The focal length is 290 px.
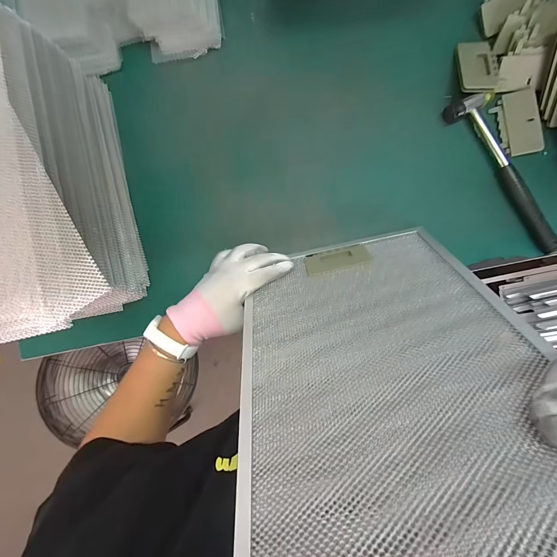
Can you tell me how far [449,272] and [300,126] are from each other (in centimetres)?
28.8

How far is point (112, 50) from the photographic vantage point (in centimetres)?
44.1

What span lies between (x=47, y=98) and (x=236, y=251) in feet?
0.920

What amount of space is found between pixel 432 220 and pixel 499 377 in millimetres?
271

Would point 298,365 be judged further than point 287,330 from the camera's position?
No

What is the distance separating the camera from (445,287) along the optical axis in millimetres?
310

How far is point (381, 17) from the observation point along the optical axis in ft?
1.366

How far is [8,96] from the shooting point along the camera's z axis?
297 millimetres

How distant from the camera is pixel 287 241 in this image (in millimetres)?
460

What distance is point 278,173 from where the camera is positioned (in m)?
0.450

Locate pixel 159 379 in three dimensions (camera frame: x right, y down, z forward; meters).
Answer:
(-0.150, 0.127, 0.370)

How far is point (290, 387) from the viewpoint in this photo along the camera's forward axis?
268 mm

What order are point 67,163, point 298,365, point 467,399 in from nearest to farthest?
point 467,399 < point 298,365 < point 67,163

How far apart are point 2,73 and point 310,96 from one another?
1.150ft

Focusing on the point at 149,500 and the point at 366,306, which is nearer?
the point at 149,500

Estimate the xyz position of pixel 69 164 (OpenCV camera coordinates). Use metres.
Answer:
(-0.257, -0.140, 0.362)

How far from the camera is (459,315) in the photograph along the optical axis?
0.279m

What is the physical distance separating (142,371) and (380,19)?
1.901 ft

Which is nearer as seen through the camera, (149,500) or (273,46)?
(149,500)

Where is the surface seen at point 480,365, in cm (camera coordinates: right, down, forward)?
(16.1, 6.9, 23.4)

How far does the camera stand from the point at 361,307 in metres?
0.321

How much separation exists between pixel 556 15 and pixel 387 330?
46.7 cm

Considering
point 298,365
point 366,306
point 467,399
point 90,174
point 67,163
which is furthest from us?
point 90,174
